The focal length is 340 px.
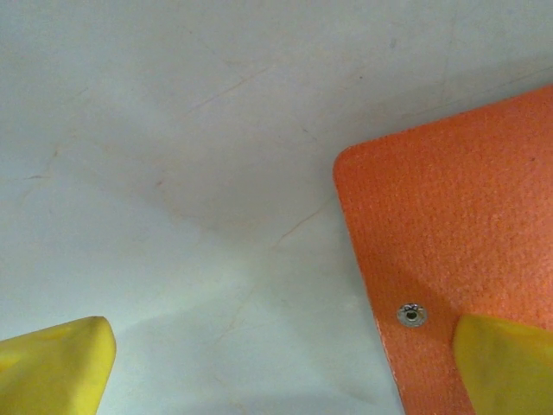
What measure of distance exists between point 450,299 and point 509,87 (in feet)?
0.19

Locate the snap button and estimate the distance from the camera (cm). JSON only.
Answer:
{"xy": [412, 315], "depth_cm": 9.6}

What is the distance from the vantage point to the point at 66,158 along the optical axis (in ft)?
0.40

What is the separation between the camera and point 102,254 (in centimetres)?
13.0

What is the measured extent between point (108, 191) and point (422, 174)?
10.4cm

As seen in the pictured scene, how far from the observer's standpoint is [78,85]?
11.3 centimetres

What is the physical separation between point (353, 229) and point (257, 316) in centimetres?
5.0

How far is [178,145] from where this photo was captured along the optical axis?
0.11 metres

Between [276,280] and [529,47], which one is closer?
[529,47]

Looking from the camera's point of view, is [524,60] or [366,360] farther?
[366,360]

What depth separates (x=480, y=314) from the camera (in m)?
0.09

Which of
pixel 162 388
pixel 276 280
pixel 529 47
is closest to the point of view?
pixel 529 47

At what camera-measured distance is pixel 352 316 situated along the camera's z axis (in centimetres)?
11.1

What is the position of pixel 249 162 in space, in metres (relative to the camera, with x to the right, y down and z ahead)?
(-0.009, -0.014, 0.106)

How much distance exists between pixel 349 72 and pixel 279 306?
0.254 ft

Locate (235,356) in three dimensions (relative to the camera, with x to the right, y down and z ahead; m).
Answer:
(-0.016, 0.056, 0.127)

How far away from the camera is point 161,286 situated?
127mm

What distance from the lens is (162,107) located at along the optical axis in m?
0.11
